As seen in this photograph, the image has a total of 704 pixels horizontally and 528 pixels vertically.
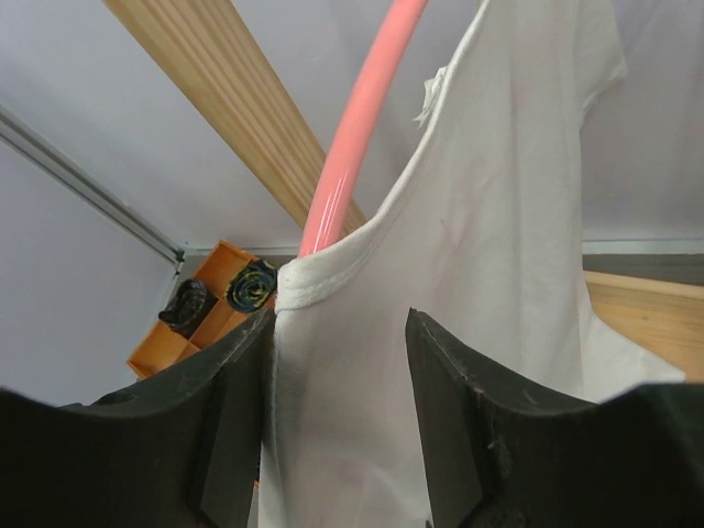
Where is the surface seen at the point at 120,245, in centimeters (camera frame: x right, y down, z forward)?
(-41.2, -4.2, 78.4)

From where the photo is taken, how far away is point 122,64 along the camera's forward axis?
18.66 inches

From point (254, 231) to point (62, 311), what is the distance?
1.094 feet

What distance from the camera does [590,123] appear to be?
430mm

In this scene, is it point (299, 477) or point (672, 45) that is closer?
point (299, 477)

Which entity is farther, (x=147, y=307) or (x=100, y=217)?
(x=147, y=307)

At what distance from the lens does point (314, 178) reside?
0.923 ft

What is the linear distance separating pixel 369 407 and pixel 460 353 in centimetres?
6.0

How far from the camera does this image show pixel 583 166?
0.48m

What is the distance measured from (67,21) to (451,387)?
1.787 ft

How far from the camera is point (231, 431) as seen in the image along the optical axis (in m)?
0.09

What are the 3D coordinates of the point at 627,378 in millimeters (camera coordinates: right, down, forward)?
(306, 120, 465)

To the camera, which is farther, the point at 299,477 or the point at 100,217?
the point at 100,217

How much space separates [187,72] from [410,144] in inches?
13.98

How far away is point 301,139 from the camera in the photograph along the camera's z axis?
265 millimetres

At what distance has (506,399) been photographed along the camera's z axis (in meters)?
0.07

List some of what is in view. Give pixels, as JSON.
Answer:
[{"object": "pink hanger", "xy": [358, 121]}, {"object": "t-shirt", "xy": [496, 219]}]

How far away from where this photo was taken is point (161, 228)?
0.82m
